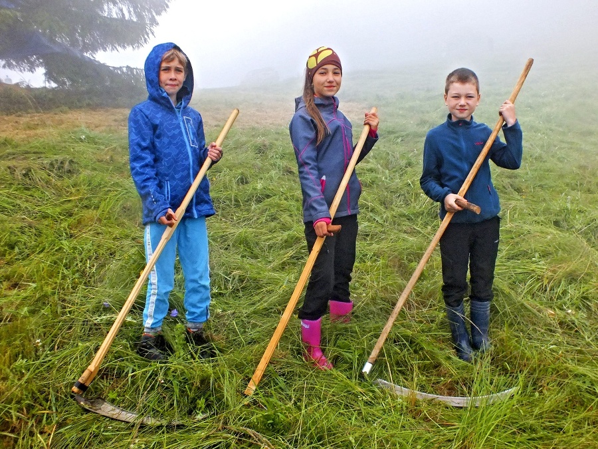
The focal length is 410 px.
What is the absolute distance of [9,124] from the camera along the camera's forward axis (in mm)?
5797

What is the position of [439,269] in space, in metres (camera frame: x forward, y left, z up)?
(3.30, -1.14, -0.37)

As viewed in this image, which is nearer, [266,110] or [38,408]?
[38,408]

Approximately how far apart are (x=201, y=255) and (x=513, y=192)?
13.8ft

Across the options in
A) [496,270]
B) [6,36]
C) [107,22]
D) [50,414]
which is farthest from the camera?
[107,22]

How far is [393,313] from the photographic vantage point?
227cm

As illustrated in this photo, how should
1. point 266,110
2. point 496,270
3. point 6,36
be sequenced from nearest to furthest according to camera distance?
point 496,270, point 6,36, point 266,110

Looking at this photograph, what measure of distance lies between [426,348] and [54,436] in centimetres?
195

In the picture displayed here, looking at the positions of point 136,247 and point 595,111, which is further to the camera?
point 595,111

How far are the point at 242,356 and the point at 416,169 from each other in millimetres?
4260

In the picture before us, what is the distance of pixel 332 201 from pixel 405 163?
403cm

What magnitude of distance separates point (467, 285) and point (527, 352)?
47 cm

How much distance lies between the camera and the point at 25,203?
13.2 ft

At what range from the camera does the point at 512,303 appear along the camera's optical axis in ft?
9.26

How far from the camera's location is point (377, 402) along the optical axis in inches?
80.2

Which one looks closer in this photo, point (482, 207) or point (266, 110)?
point (482, 207)

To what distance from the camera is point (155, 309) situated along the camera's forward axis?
94.0 inches

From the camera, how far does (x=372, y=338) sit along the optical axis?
2535 mm

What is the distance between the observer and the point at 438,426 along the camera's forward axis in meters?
1.86

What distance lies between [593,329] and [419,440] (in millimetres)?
1615

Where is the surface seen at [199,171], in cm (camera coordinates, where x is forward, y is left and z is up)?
(236, 58, 31)

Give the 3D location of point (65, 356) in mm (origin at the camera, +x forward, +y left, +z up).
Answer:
(2361, 1357, -764)

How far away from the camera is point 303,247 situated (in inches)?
151
